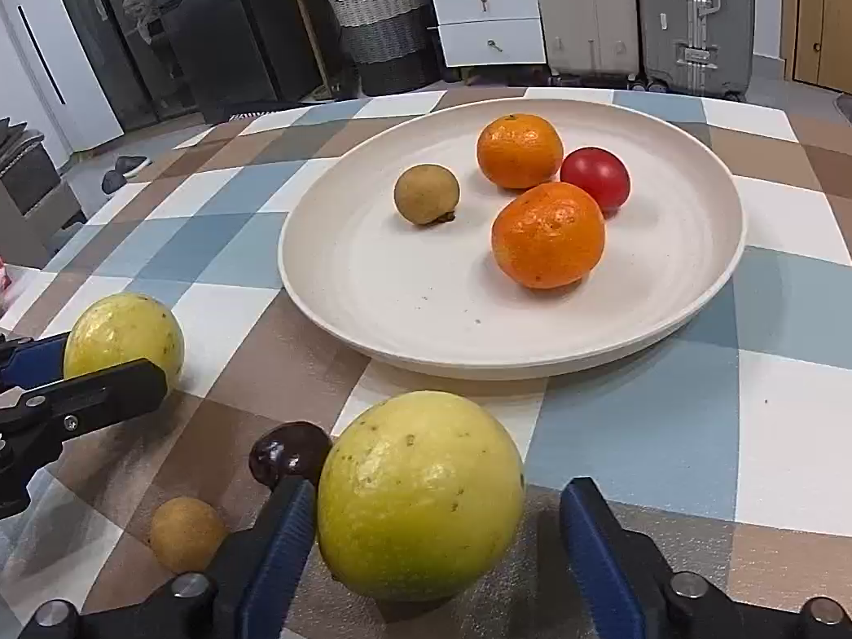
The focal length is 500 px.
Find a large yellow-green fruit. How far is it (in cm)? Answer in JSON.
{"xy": [423, 491], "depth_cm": 9.7}
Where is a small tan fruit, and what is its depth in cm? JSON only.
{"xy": [428, 192], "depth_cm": 21.2}
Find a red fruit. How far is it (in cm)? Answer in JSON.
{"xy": [595, 170], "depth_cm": 19.2}
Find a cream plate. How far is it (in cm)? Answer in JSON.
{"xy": [423, 299], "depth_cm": 19.6}
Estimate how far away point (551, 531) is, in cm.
13.1
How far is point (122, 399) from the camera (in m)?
0.146
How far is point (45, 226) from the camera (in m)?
1.297
